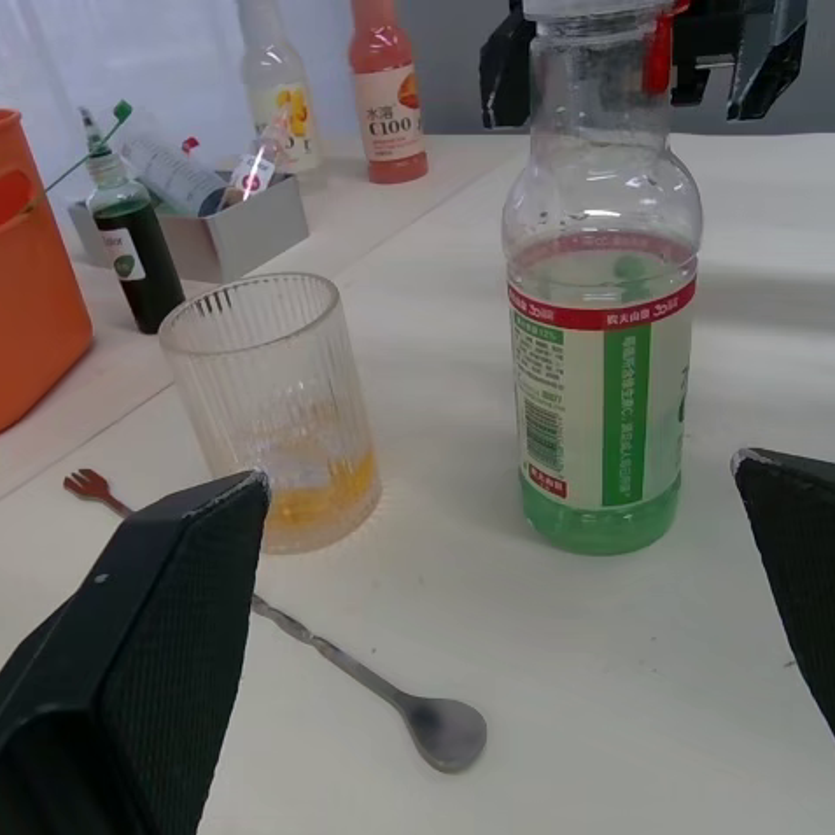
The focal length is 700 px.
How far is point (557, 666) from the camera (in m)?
0.220
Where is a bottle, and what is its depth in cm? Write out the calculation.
Pixel: (604, 217)
Edge pixels: (508, 277), (695, 277)
Size in the image = 695 - 508 = 187 px
Actual size: about 5.8 cm
Distance = focal length * actual size / size in the image = 700 * 5.8 / 187 = 21.7 cm
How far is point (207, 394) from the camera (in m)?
0.245
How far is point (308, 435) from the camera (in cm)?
25.9
